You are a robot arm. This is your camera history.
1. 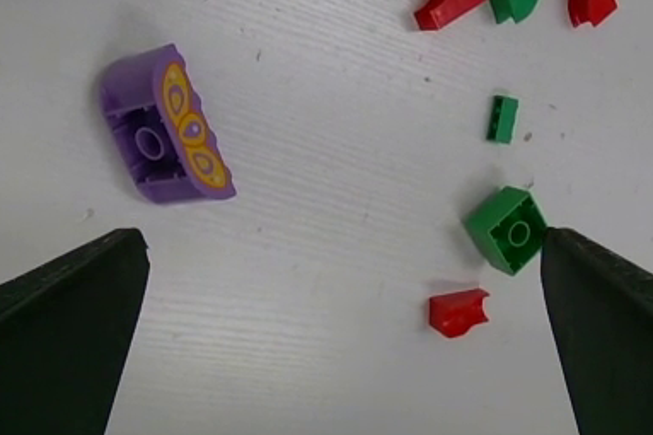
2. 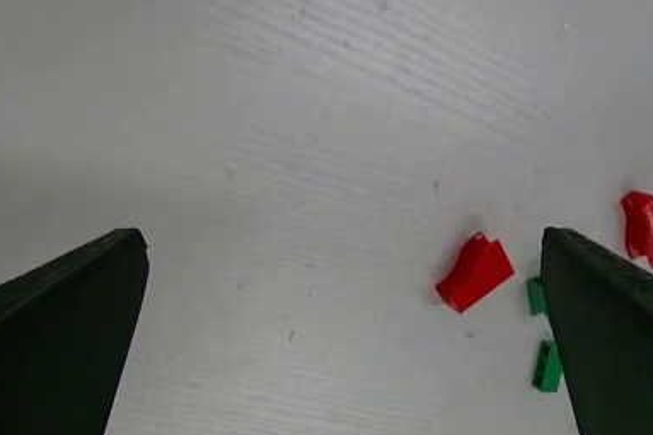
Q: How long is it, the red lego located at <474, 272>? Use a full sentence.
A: The real-world length of the red lego located at <474, 272> comes to approximately 36 millimeters.
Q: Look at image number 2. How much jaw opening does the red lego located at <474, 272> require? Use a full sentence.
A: The width of the red lego located at <474, 272> is 22 millimeters.
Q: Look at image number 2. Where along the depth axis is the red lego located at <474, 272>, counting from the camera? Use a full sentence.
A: The distance between the lens and the red lego located at <474, 272> is 288 millimeters.
